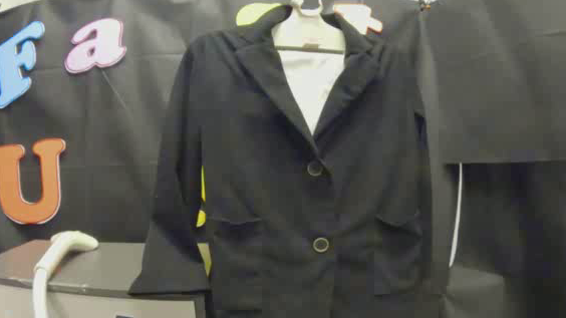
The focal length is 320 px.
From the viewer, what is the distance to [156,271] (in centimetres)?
42.6

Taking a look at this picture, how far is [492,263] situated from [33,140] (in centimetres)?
152.1

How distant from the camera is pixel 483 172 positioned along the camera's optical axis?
0.94 metres

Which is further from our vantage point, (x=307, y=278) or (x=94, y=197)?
(x=94, y=197)

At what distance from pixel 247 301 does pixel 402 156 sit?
1.176 ft

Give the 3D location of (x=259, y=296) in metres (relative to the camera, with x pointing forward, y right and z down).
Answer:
(0.417, -0.034, 0.221)

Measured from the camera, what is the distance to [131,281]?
1.403 ft

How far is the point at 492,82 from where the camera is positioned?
2.539 feet

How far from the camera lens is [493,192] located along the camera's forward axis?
88.8 cm

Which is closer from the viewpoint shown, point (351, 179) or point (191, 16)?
point (351, 179)

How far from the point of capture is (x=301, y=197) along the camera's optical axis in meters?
0.47

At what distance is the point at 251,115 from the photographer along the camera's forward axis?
0.47m

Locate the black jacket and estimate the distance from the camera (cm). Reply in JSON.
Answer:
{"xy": [300, 186], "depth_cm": 46.9}

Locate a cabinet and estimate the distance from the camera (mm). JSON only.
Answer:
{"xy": [99, 316], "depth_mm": 387}

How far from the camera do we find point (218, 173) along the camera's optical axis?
455 mm

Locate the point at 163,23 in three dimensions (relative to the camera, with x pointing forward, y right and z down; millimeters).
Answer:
(853, -353, -489)

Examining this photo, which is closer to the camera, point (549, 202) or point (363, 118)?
point (363, 118)

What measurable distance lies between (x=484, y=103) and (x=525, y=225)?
427mm

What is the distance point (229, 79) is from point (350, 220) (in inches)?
12.06
